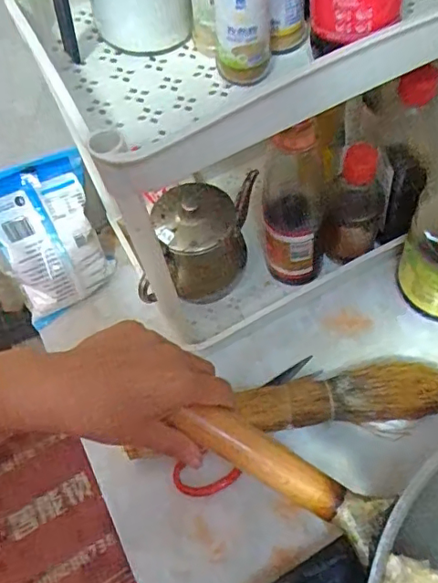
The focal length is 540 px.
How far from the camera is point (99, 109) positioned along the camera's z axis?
0.39 meters

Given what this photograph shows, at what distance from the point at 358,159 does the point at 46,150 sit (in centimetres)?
30.9

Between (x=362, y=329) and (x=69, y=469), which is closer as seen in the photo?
(x=362, y=329)

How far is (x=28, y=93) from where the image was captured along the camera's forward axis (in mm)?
500

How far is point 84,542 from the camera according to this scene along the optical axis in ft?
3.88

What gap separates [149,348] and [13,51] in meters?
0.30

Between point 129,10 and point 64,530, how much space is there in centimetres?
111.4

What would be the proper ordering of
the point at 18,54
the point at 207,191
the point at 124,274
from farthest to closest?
1. the point at 124,274
2. the point at 207,191
3. the point at 18,54

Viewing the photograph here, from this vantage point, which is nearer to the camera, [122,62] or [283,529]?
[122,62]

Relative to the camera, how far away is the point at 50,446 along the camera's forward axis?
1.29 meters

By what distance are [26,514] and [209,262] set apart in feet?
3.15

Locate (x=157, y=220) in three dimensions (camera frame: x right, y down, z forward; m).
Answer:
(-0.059, -0.069, 0.529)

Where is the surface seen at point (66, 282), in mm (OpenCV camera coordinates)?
(-161, -10, 589)

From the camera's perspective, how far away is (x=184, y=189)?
0.55 meters

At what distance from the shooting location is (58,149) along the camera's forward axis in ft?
1.85

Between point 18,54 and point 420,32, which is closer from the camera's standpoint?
point 420,32

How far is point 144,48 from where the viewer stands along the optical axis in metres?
0.42

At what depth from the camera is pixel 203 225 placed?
0.51 meters

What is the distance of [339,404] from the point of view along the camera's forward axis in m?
0.49

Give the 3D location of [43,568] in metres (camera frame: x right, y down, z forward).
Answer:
(-0.363, 0.576, 1.173)

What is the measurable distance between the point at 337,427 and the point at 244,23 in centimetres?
35.6

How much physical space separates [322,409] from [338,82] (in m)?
0.28

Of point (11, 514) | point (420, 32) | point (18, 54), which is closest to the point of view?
point (420, 32)
